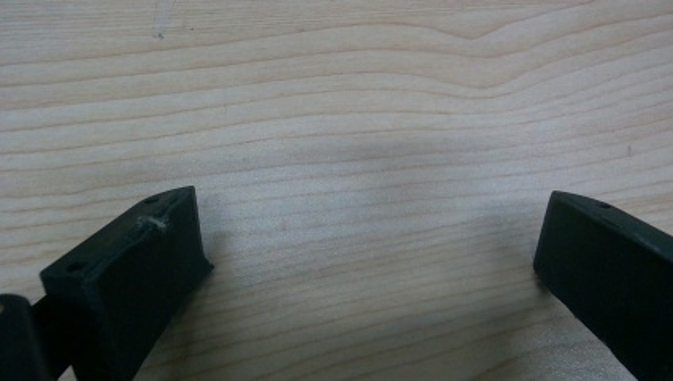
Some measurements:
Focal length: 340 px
line length the spot at (521, 151) to the spot at (453, 42) (mm) = 51
the spot at (453, 42) range from camera (mm) = 130
more remote of the spot at (323, 232) and the spot at (603, 208) = spot at (323, 232)
the spot at (270, 126) distance from viewpoint (mm) = 113
